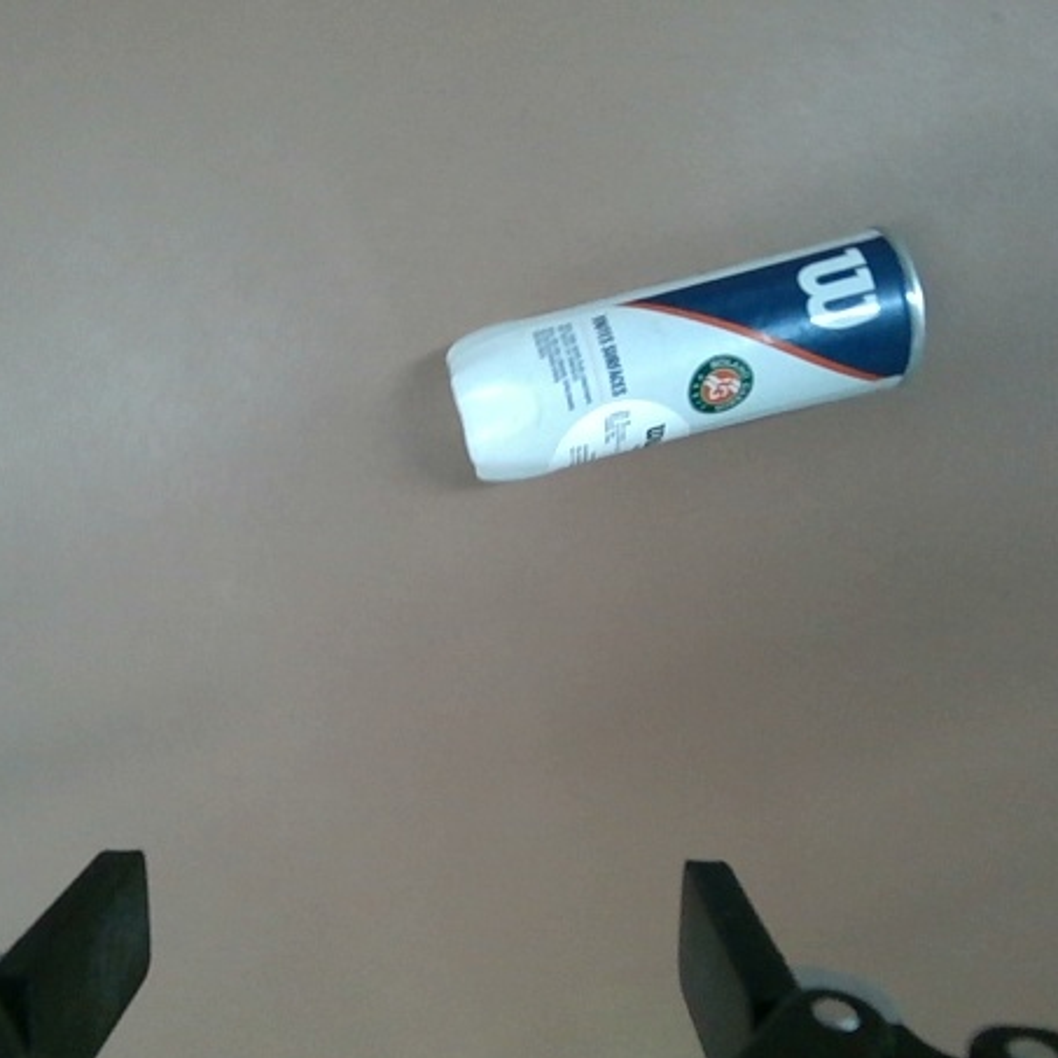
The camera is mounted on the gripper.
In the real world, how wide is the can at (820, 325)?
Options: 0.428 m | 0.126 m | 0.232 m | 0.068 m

0.068 m

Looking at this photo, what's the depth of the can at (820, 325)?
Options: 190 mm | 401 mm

401 mm

